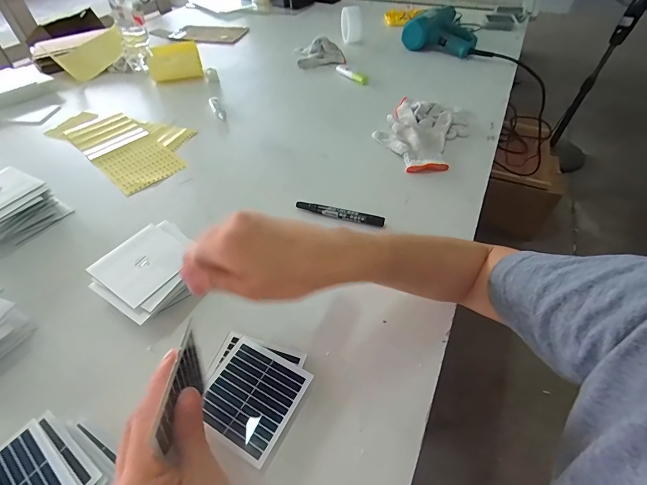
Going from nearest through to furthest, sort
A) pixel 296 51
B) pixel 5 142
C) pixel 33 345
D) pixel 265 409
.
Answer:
pixel 265 409, pixel 33 345, pixel 5 142, pixel 296 51

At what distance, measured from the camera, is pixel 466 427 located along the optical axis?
104.6 centimetres

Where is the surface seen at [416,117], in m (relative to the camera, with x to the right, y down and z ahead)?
(0.178, -0.238, 0.651)

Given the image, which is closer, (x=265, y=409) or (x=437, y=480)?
(x=265, y=409)

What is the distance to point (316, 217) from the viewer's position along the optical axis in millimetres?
504

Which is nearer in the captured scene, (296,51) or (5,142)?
(5,142)

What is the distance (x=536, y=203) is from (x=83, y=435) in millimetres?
1479

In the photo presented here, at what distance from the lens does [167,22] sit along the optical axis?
1.401m

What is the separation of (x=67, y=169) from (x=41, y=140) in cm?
14.1

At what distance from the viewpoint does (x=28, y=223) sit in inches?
19.42

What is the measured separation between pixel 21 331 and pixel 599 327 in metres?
0.551

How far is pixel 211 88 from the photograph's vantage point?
2.890 feet

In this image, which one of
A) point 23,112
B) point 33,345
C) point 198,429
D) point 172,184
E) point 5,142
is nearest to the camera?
point 198,429

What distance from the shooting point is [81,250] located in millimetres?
476

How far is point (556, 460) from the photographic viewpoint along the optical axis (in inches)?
38.10

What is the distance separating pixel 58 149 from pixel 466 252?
0.727 meters

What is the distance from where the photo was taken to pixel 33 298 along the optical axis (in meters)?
0.420

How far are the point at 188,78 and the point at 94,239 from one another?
57.2cm

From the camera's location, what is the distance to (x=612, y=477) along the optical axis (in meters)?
0.195

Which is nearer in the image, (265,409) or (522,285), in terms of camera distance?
(522,285)

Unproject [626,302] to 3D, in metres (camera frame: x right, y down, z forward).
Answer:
(0.184, 0.037, 0.208)

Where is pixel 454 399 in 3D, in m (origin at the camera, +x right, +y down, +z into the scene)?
(0.407, 0.490, 1.065)

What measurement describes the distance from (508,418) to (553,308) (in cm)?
98.4
